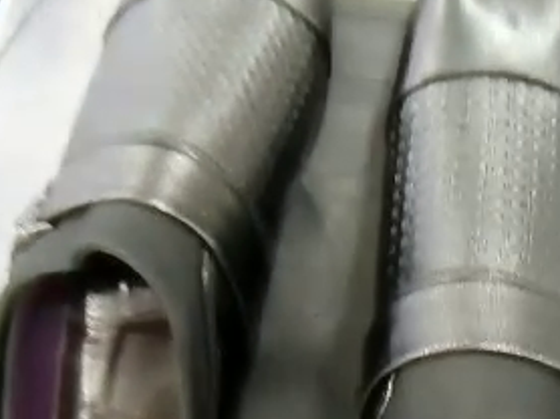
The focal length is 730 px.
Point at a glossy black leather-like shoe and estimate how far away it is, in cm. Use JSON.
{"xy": [125, 317], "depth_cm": 25.3}
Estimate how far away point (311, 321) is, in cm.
26.8
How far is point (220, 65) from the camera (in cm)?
21.9
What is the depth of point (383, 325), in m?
0.195
